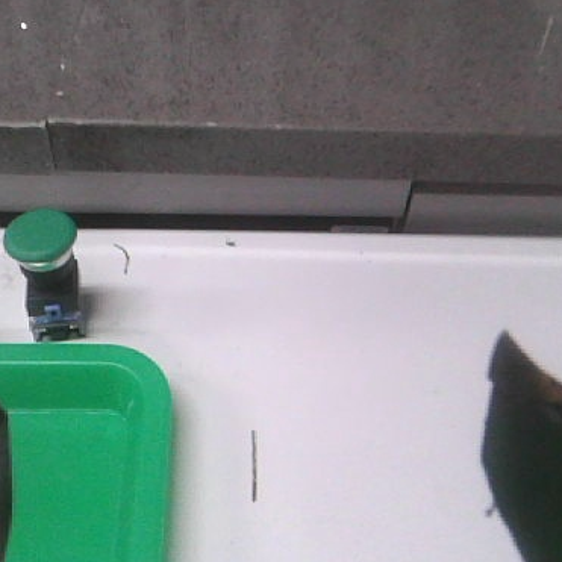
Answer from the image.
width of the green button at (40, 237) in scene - 0.04 m
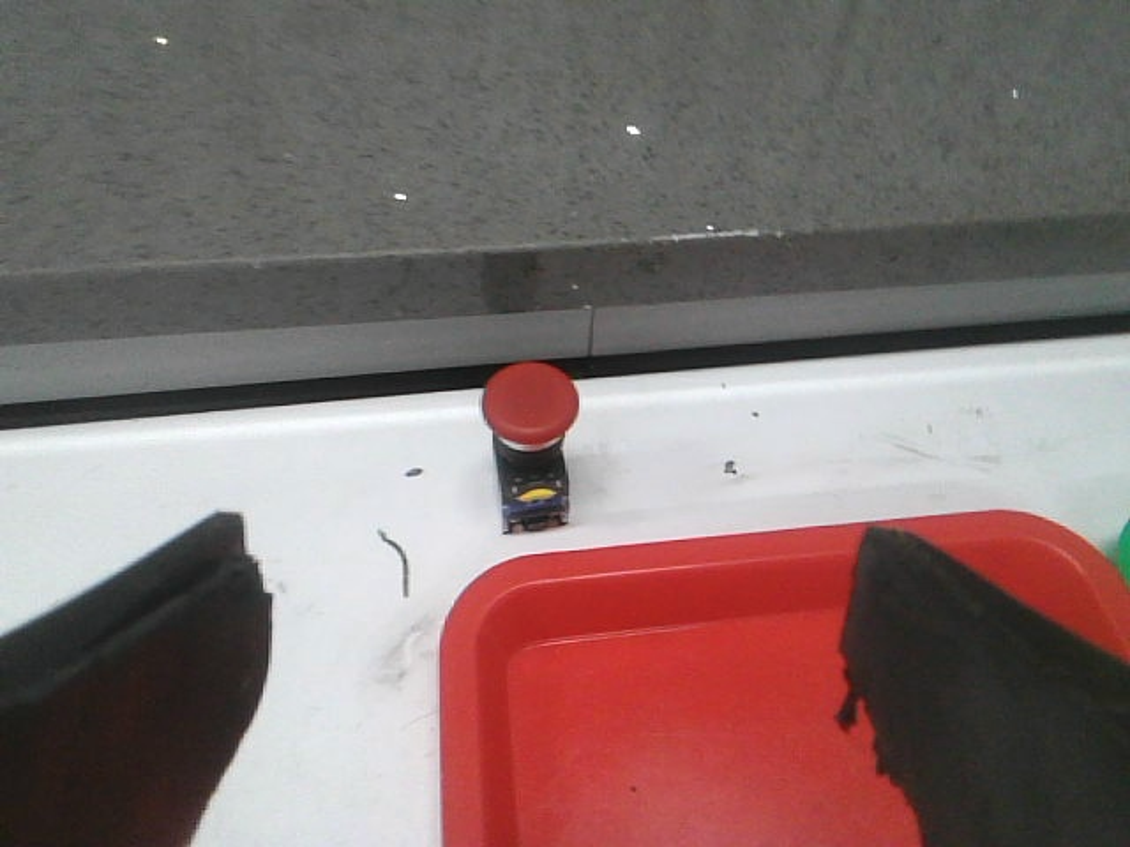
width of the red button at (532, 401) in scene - 0.04 m
